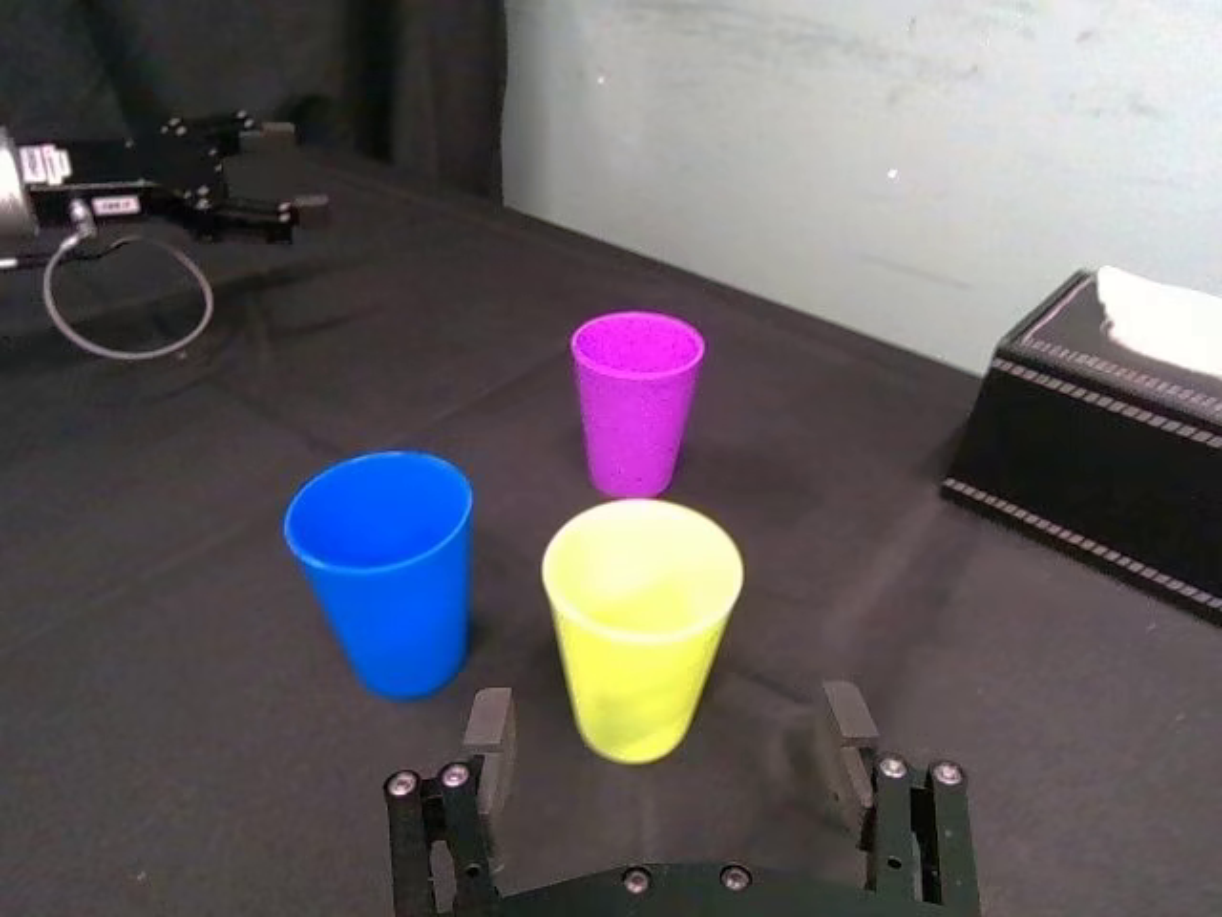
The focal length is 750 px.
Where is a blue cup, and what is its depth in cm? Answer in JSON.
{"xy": [379, 526], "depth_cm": 30.2}
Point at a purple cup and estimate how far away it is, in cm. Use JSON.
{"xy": [642, 354], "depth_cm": 40.0}
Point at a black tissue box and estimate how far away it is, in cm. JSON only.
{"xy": [1093, 440], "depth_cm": 33.8}
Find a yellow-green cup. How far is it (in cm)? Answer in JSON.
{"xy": [642, 574], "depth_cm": 28.3}
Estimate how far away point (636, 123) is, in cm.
92.3
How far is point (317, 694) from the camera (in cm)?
29.7
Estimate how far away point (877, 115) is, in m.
0.727
